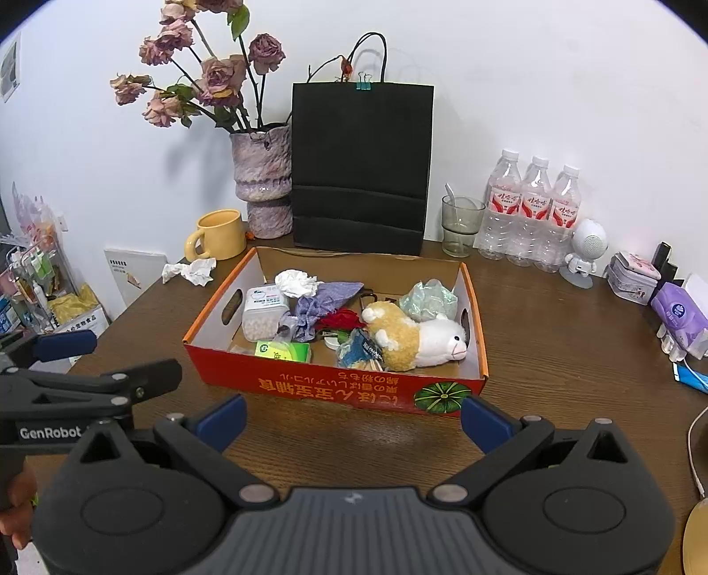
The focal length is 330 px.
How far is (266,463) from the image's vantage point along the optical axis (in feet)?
1.01

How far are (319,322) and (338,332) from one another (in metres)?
0.03

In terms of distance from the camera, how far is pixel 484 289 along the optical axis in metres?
0.55

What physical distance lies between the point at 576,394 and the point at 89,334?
0.54m

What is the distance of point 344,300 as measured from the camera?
0.46m

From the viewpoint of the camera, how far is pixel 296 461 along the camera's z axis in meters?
0.31

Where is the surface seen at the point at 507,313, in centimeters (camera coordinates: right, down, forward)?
(25.1, -0.9, 49.9)

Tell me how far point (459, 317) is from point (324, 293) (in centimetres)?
19.3

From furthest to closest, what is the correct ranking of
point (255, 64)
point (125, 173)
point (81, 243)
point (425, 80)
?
point (81, 243), point (125, 173), point (425, 80), point (255, 64)

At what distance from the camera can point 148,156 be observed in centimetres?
76.1

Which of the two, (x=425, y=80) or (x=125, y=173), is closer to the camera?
(x=425, y=80)

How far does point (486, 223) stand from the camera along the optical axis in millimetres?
594

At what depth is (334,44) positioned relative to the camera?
481 mm

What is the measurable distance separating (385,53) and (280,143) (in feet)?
0.87

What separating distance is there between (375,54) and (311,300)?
50.0cm

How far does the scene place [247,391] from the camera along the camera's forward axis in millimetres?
377

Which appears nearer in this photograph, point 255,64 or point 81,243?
point 255,64

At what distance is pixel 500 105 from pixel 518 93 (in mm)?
48

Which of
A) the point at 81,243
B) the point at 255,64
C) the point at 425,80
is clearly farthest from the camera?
the point at 81,243

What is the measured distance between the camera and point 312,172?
0.56 m

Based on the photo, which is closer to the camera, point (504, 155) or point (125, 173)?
point (504, 155)

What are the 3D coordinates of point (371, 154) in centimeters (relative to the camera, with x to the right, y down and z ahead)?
(3.0, -28.4, 51.8)

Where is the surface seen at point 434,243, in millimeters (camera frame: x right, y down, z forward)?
(175, -165, 688)
